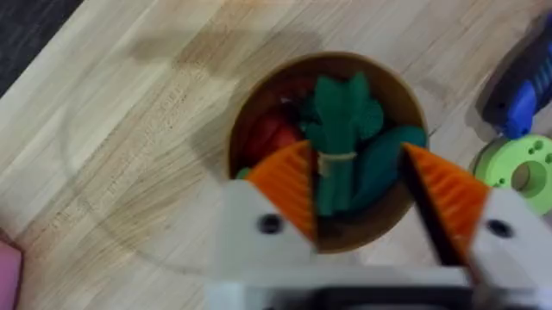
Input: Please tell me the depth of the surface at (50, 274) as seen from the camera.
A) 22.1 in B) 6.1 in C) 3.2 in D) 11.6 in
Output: D
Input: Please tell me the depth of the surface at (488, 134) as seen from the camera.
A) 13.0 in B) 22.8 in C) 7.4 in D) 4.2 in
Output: A
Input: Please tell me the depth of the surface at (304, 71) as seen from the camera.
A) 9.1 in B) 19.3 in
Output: A
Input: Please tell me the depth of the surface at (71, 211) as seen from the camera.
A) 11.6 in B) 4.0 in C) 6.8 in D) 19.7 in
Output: A
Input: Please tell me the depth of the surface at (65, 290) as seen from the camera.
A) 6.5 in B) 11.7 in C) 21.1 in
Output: B
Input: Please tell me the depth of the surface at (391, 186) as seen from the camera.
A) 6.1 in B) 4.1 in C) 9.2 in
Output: C
